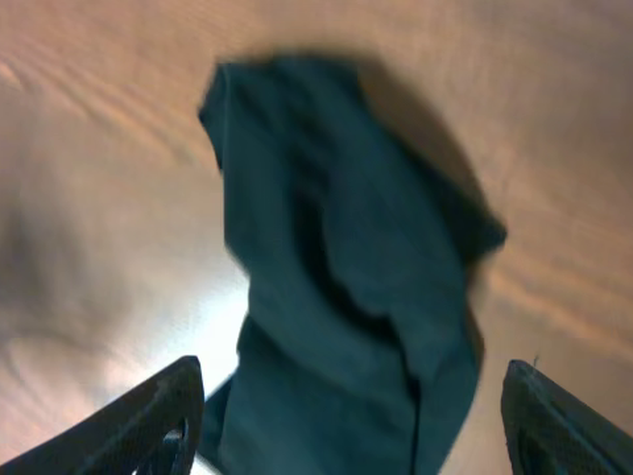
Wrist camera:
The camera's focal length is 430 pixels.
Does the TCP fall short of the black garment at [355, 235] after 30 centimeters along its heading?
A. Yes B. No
B
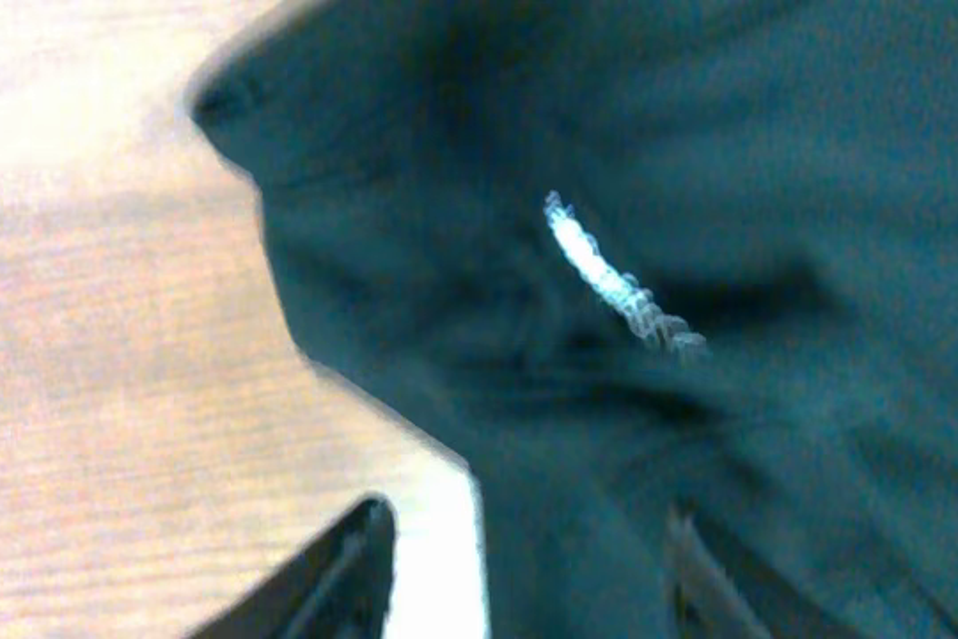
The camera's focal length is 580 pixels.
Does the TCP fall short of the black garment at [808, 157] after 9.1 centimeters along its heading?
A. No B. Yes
B
